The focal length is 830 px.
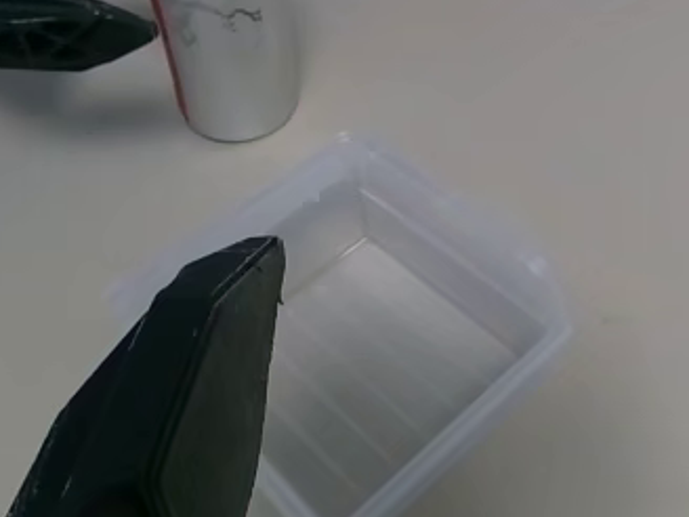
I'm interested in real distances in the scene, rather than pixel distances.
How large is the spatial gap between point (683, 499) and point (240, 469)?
16.6cm

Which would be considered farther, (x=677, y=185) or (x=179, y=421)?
(x=677, y=185)

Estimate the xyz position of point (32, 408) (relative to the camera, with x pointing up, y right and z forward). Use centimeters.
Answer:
(-4.9, -10.1, 28.9)

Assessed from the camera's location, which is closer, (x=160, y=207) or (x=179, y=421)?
(x=179, y=421)

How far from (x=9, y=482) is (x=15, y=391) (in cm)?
3.2

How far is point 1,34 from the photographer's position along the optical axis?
0.943 ft

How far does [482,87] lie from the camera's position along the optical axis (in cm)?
34.9

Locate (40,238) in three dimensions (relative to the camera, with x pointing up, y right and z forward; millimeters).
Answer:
(8, -114, 331)

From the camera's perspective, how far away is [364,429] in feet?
0.843

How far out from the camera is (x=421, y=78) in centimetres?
35.6

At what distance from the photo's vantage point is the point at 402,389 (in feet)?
0.868

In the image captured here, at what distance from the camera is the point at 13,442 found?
0.282 metres

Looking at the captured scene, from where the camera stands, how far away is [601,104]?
1.093 ft

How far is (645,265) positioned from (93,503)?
0.773ft

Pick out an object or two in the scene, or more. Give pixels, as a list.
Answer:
- box (368,364)

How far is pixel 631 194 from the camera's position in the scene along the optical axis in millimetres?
298

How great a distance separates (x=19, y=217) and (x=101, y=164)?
37 mm
